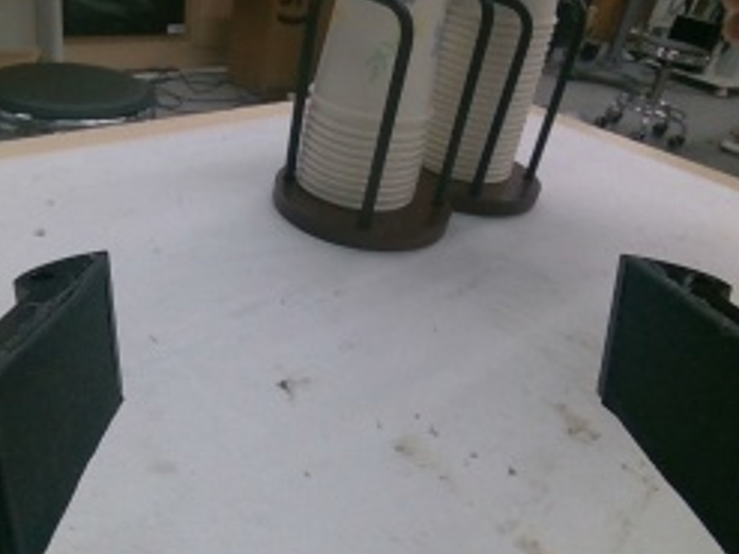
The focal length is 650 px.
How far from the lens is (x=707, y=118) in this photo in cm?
373.3

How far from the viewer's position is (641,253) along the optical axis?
0.430m

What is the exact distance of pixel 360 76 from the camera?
0.336 metres

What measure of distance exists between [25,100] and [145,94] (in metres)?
0.211

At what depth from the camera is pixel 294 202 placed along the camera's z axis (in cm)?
36.6

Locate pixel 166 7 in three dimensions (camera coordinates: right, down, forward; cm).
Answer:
(-87.1, -115.2, 270.7)

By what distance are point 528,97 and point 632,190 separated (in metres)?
0.161

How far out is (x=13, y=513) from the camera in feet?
0.222

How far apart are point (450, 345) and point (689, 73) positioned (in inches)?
179.93

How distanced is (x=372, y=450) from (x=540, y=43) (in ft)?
0.935

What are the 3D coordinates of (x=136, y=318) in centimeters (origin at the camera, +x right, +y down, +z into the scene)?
(-9.9, 1.8, 26.5)

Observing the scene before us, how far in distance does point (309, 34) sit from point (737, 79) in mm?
4585

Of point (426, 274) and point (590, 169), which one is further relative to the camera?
point (590, 169)

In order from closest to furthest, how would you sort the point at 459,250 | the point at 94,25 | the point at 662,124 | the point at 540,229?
the point at 459,250, the point at 540,229, the point at 94,25, the point at 662,124

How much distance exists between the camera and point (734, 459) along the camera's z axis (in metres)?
0.078

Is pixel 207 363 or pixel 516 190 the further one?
pixel 516 190

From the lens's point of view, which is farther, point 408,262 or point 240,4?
point 240,4

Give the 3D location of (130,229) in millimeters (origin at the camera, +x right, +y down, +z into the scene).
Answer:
(-125, -25, 328)

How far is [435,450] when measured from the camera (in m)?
0.237

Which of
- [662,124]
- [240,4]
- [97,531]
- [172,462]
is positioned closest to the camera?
[97,531]

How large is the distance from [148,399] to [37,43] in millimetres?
2006

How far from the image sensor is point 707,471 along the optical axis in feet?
0.271

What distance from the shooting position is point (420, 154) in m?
0.376
